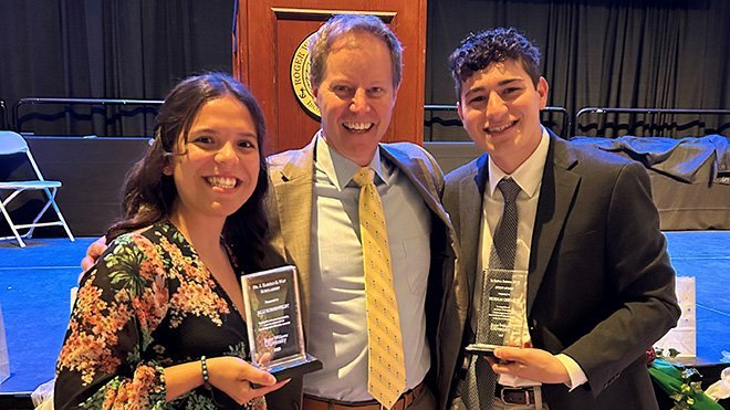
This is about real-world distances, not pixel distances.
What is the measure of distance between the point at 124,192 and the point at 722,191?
6941mm

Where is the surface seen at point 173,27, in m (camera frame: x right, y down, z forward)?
(-2.42, -2.24, 7.01)

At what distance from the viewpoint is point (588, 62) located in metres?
8.42

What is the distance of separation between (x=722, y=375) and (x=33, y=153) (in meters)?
5.89

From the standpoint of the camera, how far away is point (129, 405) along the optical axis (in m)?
0.87

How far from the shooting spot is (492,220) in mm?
1324

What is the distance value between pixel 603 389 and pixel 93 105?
7.10 metres

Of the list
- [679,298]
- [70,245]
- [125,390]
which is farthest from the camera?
[70,245]

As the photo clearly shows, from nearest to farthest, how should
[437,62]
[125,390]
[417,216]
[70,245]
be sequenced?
[125,390], [417,216], [70,245], [437,62]

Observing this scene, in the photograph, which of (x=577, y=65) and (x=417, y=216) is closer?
(x=417, y=216)

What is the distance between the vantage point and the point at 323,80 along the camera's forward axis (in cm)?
127

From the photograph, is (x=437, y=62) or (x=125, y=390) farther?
(x=437, y=62)

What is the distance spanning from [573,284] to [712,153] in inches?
240

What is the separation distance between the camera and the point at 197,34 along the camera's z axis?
7.10m

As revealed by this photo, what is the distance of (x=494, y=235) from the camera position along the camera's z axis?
1287 millimetres

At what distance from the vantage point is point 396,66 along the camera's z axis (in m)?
1.31

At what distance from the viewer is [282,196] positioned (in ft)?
4.16

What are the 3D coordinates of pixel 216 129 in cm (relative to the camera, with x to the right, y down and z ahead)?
(-27, -14, 102)

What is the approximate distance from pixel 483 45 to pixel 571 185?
0.36 metres

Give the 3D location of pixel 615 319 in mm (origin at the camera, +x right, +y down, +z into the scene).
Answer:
(530, 243, 1178)

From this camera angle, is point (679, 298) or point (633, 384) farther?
point (679, 298)

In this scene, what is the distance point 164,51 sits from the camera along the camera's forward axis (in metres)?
7.07

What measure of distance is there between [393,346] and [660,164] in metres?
6.07
